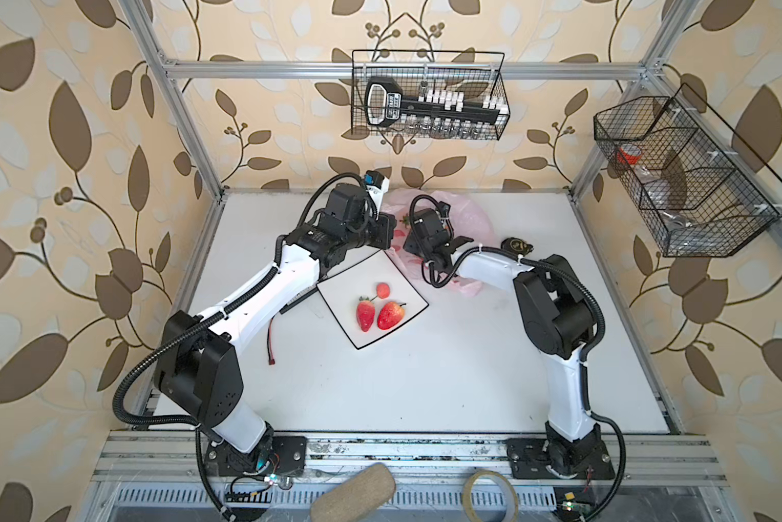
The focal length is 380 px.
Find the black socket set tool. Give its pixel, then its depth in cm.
(385, 101), 85.6 cm
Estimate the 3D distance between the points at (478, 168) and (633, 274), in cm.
51.4
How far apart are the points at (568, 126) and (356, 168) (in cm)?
63.5
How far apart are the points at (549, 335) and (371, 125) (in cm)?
60.7
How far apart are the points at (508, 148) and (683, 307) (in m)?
0.587
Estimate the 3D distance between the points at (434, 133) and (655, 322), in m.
0.726
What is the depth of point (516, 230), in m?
1.127
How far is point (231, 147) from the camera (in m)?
1.148
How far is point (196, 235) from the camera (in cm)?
118.5
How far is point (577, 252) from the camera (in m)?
1.076
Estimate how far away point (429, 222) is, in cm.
79.8
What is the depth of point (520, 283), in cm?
55.5
